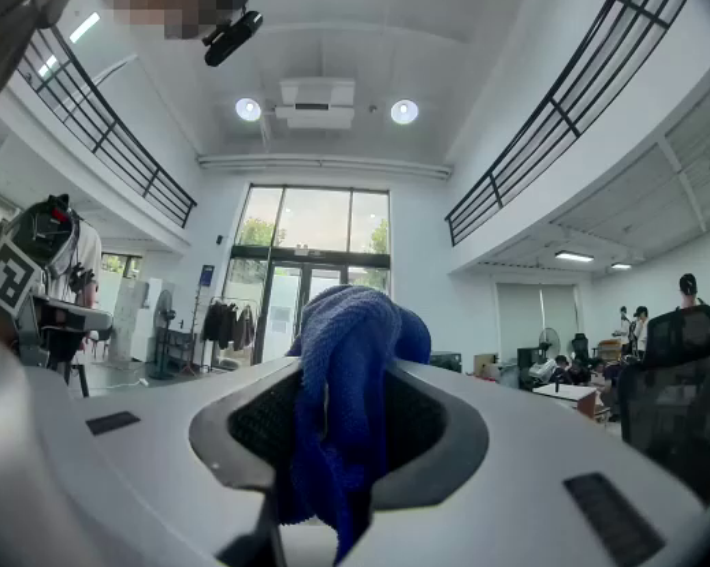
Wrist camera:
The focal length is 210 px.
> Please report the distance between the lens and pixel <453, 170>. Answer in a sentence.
The depth is 4.2 m.
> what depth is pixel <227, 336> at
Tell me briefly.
Looks like 3.3 m.
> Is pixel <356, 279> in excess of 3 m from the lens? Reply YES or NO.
YES
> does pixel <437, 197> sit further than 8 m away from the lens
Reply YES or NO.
NO
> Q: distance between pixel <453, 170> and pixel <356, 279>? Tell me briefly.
Roughly 3.4 m.
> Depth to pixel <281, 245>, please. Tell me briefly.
4.3 m.
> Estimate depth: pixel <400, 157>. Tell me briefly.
4.5 m or so.
